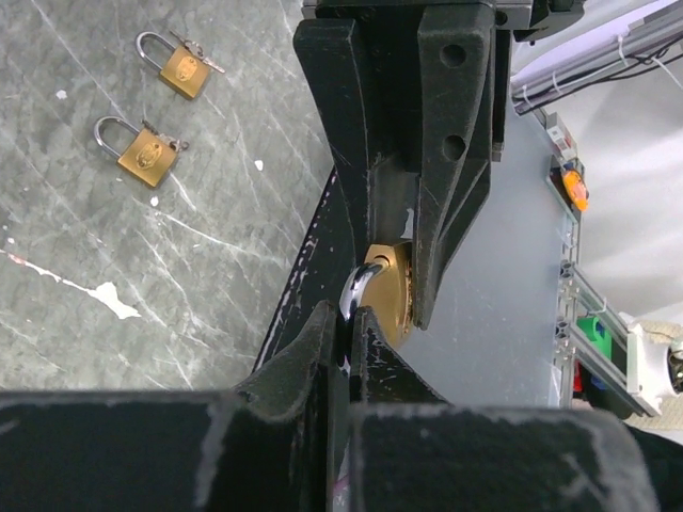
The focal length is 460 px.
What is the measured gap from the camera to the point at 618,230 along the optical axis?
1398 millimetres

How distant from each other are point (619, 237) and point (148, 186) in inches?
58.78

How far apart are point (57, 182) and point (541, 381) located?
2.223ft

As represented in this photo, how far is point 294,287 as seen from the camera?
0.437 m

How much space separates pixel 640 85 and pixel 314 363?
1124mm

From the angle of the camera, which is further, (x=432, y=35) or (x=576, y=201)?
(x=576, y=201)

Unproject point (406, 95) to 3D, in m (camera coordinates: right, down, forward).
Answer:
(0.025, -0.062, 0.178)

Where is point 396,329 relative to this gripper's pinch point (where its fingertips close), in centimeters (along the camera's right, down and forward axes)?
(1.9, 1.1, 3.5)

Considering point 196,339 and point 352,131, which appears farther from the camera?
point 196,339

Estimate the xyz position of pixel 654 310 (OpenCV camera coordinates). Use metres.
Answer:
(1.313, 0.230, 1.839)

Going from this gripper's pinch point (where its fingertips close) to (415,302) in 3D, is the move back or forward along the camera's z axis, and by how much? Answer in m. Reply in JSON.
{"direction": "forward", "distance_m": 0.043}

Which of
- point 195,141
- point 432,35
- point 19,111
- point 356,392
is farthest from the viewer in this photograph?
point 195,141

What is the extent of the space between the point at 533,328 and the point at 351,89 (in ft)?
2.141

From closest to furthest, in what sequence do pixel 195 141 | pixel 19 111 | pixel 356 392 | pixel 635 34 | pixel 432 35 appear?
pixel 356 392 → pixel 432 35 → pixel 19 111 → pixel 195 141 → pixel 635 34

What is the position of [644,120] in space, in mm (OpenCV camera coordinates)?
(693, -312, 1008)

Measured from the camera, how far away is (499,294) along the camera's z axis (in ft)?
2.186

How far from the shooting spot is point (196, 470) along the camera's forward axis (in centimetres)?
3.2

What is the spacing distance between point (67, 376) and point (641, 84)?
111.5 cm

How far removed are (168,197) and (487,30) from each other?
0.301 meters

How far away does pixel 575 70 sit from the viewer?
0.731 m

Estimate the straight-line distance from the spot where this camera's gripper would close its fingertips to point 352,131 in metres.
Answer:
0.070

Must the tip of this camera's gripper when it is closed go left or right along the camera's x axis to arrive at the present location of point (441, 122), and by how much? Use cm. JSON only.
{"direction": "right", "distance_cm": 3.2}

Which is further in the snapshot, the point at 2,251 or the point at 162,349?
the point at 162,349

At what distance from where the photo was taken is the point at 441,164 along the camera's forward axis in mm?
168

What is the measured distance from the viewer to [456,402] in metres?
0.557

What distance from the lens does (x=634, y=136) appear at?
105.6cm

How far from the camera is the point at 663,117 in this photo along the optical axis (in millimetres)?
986
